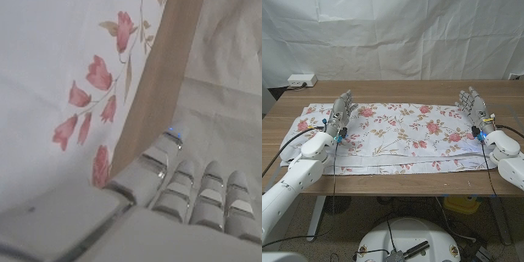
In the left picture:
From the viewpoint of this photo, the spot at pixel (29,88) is 0.15 m away.
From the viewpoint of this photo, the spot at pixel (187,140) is 0.52 m away.
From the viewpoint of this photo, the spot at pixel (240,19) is 0.50 m away.
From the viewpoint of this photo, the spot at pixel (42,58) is 0.15 m away.
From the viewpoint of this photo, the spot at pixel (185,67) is 0.53 m away.
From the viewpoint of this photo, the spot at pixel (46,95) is 0.16 m away.
